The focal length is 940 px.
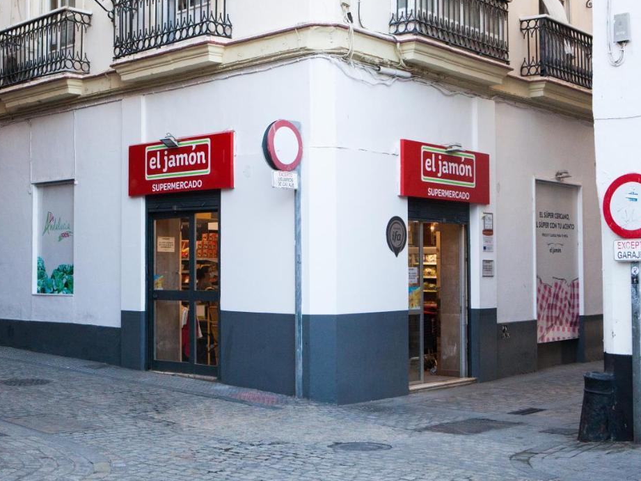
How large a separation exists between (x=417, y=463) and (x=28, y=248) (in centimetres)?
962

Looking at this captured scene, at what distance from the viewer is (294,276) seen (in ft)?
39.2

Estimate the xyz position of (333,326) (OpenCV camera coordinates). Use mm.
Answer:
(162, 1059, 11713)

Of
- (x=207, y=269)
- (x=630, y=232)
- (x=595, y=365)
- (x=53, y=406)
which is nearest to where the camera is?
(x=630, y=232)

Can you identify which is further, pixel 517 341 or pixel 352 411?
pixel 517 341

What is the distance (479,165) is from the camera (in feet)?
46.6

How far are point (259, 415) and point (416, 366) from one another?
3.54m

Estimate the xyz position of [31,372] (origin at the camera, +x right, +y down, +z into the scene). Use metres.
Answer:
(-4.19, 1.91, 13.58)

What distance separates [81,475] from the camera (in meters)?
7.84

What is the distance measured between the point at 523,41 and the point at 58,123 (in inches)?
304

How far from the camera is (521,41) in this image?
15.3 meters

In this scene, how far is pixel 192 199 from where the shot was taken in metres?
13.3

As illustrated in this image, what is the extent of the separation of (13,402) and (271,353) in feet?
10.6

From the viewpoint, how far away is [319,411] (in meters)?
11.2

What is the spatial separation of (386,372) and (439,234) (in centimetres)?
267

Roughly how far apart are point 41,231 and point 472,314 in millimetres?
7328

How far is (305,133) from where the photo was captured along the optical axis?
11.8 meters

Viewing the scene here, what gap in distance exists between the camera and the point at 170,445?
9.07 m

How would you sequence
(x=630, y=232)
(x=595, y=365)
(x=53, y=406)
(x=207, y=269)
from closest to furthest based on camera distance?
1. (x=630, y=232)
2. (x=53, y=406)
3. (x=207, y=269)
4. (x=595, y=365)

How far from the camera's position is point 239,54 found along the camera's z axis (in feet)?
41.1

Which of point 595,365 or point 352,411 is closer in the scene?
point 352,411

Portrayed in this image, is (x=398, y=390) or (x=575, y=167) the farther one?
(x=575, y=167)

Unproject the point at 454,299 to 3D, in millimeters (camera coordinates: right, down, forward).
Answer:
(2010, 890, 14319)
